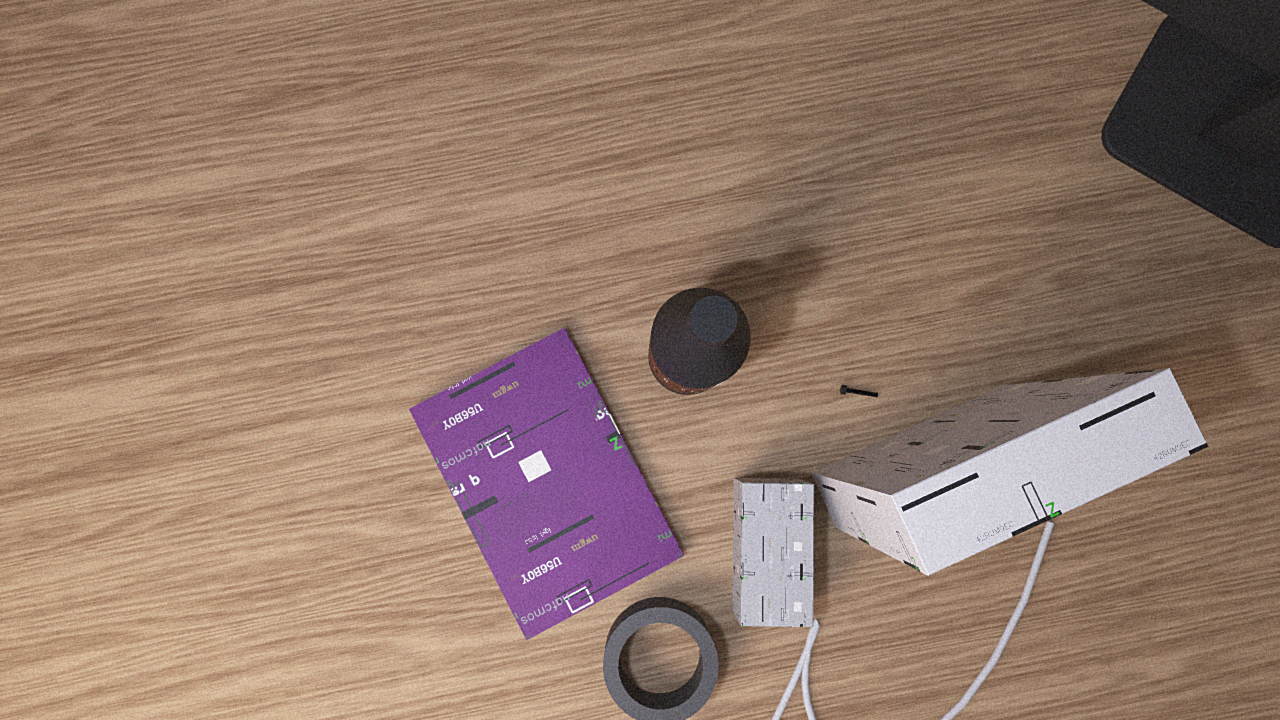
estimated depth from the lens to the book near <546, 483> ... 0.830 metres.
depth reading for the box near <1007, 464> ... 0.580 metres.
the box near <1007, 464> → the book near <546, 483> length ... 0.416 metres.
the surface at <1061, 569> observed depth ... 0.842 metres.
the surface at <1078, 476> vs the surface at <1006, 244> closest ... The surface at <1078, 476>.
